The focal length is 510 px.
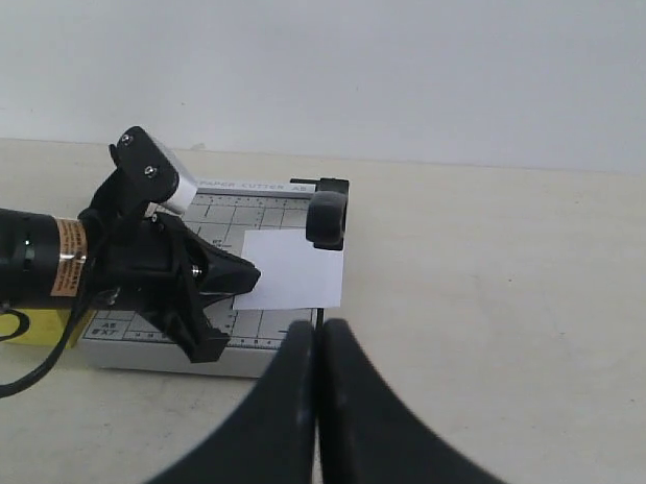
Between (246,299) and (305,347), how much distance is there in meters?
0.335

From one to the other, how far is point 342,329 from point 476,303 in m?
0.400

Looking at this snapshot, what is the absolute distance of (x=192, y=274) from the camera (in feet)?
1.151

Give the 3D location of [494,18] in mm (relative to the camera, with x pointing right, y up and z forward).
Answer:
(189, 247, 562)

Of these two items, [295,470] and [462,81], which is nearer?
[295,470]

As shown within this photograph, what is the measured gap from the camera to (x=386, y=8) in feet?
1.852

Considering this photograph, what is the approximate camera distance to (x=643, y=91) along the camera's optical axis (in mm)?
601

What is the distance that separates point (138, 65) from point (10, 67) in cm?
16.8

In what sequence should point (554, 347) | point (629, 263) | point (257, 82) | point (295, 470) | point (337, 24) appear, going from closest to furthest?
point (295, 470) → point (554, 347) → point (629, 263) → point (337, 24) → point (257, 82)

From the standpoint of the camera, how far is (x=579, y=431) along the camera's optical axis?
0.385 metres

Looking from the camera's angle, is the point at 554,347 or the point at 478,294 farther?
the point at 478,294

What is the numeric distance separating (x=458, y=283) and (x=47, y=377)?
0.366 metres

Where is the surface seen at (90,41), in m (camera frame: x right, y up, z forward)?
(-0.282, 0.244, 0.619)

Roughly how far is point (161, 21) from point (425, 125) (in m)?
0.343

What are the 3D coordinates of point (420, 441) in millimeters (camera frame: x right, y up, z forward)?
(13, -27, 72)

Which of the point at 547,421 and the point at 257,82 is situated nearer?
the point at 547,421

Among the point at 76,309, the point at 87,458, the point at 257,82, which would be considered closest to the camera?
the point at 76,309

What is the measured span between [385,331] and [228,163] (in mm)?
340

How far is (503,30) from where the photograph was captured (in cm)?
57.0

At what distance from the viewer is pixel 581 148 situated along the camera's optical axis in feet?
2.148

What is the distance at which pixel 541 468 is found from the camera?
36.2 cm

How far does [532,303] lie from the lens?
48.5cm

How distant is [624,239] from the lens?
1.846ft
